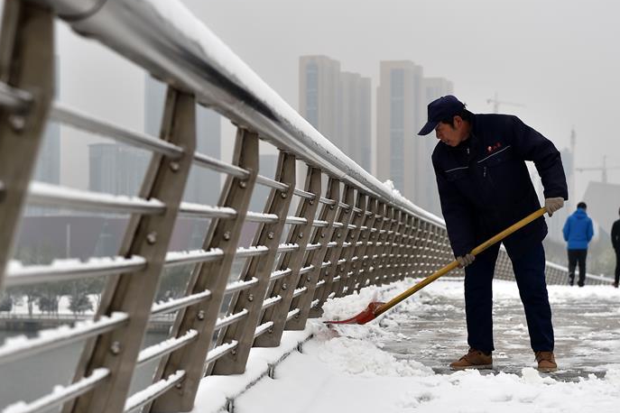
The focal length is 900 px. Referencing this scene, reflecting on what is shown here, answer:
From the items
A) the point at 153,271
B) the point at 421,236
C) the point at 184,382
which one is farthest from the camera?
the point at 421,236

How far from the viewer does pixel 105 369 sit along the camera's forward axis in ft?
7.19

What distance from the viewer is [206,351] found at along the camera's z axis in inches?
118

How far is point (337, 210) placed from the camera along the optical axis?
20.6 ft

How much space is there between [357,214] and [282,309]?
9.30 feet

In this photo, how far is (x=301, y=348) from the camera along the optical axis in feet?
17.1

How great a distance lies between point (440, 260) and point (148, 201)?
18.1 meters

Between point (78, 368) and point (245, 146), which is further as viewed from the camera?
point (245, 146)

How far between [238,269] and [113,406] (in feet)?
6.89

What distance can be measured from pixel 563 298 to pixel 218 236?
10.6 metres

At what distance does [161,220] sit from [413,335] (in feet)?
15.9

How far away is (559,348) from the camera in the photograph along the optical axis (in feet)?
20.9

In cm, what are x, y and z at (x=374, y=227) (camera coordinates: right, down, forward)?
(66, 21, 909)

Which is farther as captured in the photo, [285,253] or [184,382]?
[285,253]

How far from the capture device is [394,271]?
39.8ft

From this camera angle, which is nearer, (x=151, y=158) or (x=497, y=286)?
(x=151, y=158)

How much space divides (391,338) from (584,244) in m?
12.7

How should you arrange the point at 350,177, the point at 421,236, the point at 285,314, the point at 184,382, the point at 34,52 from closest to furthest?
the point at 34,52 → the point at 184,382 → the point at 285,314 → the point at 350,177 → the point at 421,236

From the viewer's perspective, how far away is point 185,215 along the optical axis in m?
2.52

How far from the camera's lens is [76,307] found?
2574 millimetres

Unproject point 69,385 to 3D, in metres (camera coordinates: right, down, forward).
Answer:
(-0.53, 0.40, 1.99)

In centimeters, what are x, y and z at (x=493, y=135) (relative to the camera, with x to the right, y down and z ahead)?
(109, -42, 537)

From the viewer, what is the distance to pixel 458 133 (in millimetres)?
5330
